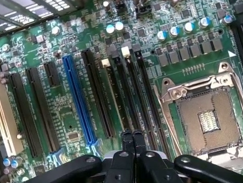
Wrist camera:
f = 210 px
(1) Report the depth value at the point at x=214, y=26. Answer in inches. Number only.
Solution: 7.6
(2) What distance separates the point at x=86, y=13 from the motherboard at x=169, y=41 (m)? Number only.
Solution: 0.088
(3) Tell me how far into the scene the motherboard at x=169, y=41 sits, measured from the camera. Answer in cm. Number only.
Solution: 19.8
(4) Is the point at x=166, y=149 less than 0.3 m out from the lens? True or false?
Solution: True.
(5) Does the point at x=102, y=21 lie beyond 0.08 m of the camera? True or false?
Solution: True.
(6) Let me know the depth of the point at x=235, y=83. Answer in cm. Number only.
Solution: 19.4
